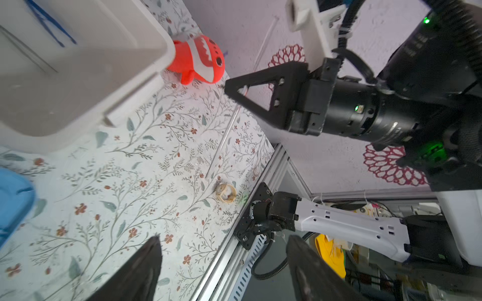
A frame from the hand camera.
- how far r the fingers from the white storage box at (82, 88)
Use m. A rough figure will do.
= 0.40
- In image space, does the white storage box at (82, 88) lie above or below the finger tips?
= above
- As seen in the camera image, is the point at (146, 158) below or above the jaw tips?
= above
